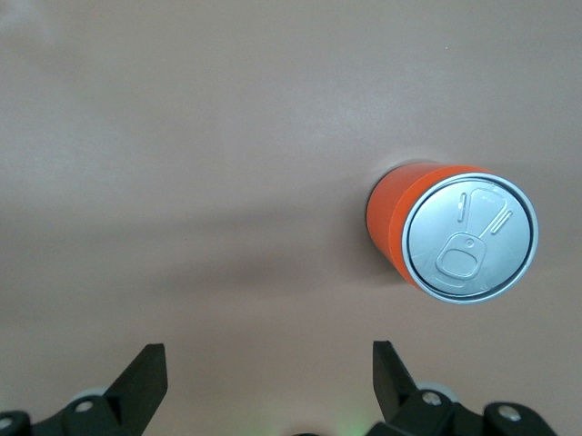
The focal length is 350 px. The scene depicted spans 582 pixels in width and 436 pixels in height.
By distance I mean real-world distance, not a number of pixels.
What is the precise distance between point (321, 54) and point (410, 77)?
15.2 centimetres

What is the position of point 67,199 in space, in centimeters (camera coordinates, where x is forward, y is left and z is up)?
(64.3, 41.5, 3.7)

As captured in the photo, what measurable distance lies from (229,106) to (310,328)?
17.02 inches

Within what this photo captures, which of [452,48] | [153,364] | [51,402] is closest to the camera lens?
[153,364]

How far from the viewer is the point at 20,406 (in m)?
0.73

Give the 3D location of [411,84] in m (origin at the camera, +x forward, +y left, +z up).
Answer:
(0.581, -0.196, 0.225)

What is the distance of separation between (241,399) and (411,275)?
473 millimetres

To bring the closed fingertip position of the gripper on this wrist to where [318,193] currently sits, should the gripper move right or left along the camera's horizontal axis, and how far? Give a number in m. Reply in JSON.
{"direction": "right", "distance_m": 0.056}

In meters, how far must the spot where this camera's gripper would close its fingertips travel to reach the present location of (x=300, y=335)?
0.54

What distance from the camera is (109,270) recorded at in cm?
66.7

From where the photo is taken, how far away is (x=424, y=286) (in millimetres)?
442

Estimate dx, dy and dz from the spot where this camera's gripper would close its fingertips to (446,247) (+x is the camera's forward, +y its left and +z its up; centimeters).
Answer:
(26.9, -20.0, 2.5)

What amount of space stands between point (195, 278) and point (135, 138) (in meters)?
0.28

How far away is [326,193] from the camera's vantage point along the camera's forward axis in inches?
24.52

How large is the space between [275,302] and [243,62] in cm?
43.2

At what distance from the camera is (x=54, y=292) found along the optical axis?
0.68 meters

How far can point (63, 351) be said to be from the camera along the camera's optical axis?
0.70 meters

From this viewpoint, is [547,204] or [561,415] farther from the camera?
[561,415]

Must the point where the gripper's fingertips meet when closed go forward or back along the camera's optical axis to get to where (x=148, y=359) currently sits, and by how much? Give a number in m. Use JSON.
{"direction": "back", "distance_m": 0.030}

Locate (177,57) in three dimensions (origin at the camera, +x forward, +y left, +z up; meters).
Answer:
(0.588, 0.194, 0.272)

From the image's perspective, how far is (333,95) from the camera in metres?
0.59

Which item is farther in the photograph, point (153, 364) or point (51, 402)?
point (51, 402)

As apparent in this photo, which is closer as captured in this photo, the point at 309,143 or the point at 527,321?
the point at 309,143

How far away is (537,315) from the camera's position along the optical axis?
25.60 inches

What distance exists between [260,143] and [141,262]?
1.037 ft

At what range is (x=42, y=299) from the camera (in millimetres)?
684

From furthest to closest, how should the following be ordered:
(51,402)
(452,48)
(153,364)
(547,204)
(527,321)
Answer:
(51,402) > (527,321) > (547,204) > (452,48) > (153,364)
